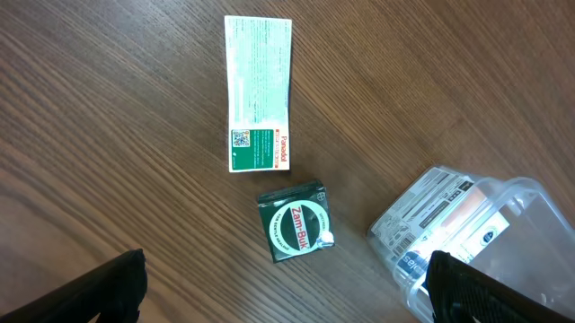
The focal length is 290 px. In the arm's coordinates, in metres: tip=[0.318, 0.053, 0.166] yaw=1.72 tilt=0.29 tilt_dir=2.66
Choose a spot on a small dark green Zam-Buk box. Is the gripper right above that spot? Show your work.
Small dark green Zam-Buk box: pixel (294, 209)
Where the gripper would land: (256, 162)
Gap right in the picture ≈ 0.032 m
Gap up in the picture ≈ -0.044 m
Picture right, in the arm's axes = (cos(yaw), sin(yaw)) = (cos(1.72), sin(1.72)) = (-0.149, 0.989)
Picture up, in the arm's axes = (-sin(yaw), cos(yaw)) = (-0.989, -0.149)
Move = gap right × picture right + gap up × picture up = 0.032 × (-0.149, 0.989) + (-0.044) × (-0.989, -0.149) = (0.039, 0.038) m
Target = tip + move = (0.318, 0.053) + (0.039, 0.038) = (0.357, 0.091) m
Length of the move = √(0.039² + 0.038²) = 0.054 m
Lined up (within 0.02 m)? 0.054 ≥ 0.02, so no
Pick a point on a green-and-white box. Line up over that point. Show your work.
Green-and-white box: pixel (258, 36)
Where the gripper would land: (256, 162)
Gap right in the picture ≈ 0.003 m
Gap up in the picture ≈ 0.098 m
Picture right, in the arm's axes = (cos(yaw), sin(yaw)) = (cos(1.72), sin(1.72)) = (-0.149, 0.989)
Picture up, in the arm's axes = (-sin(yaw), cos(yaw)) = (-0.989, -0.149)
Move = gap right × picture right + gap up × picture up = 0.003 × (-0.149, 0.989) + 0.098 × (-0.989, -0.149) = (-0.097, -0.012) m
Target = tip + move = (0.318, 0.053) + (-0.097, -0.012) = (0.221, 0.041) m
Length of the move = √((-0.097)² + (-0.012)²) = 0.098 m
Lined up to begin with (within 0.02 m)? 0.098 ≥ 0.02, so no
